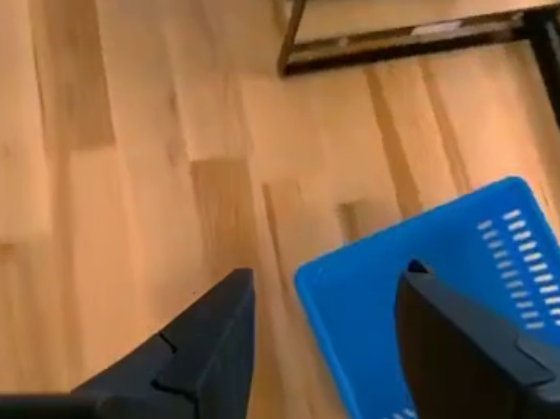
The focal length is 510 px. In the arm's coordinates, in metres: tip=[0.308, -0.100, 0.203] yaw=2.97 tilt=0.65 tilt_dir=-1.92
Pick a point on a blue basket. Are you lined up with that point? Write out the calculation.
Blue basket: at (481, 238)
Spot straight below the gripper: (251, 325)
Error right in the image ≈ 0.152 m
Error up in the image ≈ 0.059 m
Image right, in the arm's axes = (cos(yaw), sin(yaw)) = (cos(2.97), sin(2.97)) = (-0.985, 0.171)
Image up, in the arm's axes = (-sin(yaw), cos(yaw)) = (-0.171, -0.985)
Move = error right × image right + error up × image up = 0.152 × (-0.985, 0.171) + 0.059 × (-0.171, -0.985) = (-0.160, -0.032) m
Goal = tip + move = (0.308, -0.100) + (-0.160, -0.032) = (0.148, -0.132) m
Length of the move = √((-0.160)² + (-0.032)²) = 0.163 m
Lined up (within 0.02 m)? 0.163 ≥ 0.02, so no
